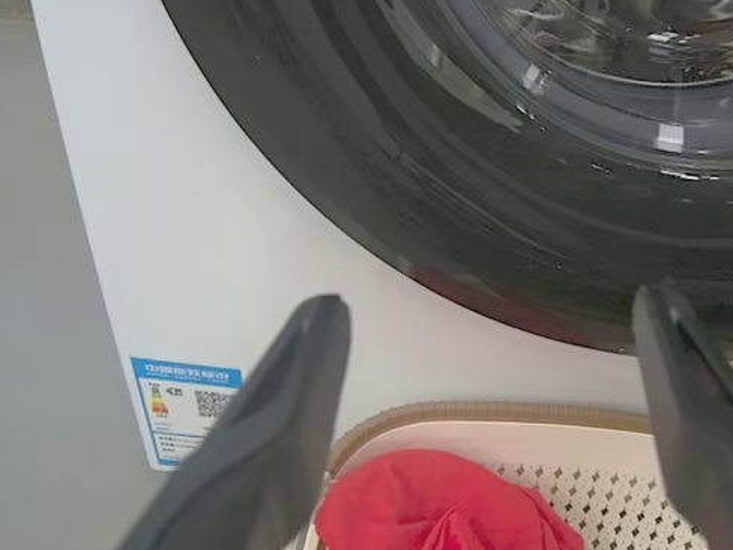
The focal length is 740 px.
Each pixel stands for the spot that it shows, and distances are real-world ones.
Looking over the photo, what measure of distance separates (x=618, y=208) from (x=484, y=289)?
0.240ft

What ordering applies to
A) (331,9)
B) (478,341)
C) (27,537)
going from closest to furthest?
(331,9) < (478,341) < (27,537)

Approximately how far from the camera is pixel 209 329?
44.1 cm

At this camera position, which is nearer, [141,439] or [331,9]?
[331,9]

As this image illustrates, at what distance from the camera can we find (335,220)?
33.8cm

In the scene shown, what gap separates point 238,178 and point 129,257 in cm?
8.2

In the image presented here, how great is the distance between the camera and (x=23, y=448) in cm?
57.3

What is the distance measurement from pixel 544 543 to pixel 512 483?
0.06 meters

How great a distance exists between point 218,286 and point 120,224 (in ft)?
0.19

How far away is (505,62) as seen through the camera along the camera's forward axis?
0.32 metres

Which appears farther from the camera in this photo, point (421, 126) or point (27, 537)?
point (27, 537)

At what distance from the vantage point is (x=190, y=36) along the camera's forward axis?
290 millimetres

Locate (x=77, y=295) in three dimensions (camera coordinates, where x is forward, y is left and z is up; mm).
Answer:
(684, 238, -14)

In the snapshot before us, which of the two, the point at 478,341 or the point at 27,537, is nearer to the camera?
the point at 478,341

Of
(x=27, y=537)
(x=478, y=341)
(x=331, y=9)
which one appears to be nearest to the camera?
(x=331, y=9)

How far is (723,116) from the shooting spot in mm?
332

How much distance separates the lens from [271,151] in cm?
31.7

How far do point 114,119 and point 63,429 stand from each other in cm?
30.5

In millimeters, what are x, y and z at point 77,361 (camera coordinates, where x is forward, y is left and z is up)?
(633, 217, -64)

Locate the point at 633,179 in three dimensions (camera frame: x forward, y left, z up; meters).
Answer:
(0.324, -0.120, 0.042)

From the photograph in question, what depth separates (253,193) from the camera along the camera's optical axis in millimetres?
370

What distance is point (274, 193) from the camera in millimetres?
368

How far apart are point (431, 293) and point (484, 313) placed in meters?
0.04
